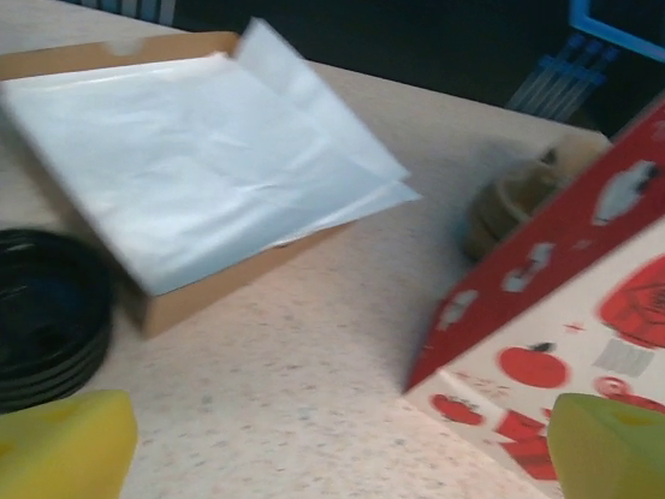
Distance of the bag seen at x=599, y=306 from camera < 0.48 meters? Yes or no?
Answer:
Yes
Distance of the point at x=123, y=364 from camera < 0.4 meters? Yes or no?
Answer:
Yes
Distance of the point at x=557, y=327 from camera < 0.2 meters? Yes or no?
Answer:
No
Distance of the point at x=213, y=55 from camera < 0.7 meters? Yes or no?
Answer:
Yes
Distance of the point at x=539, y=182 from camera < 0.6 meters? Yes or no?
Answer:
Yes
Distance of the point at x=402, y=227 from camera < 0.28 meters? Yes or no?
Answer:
No
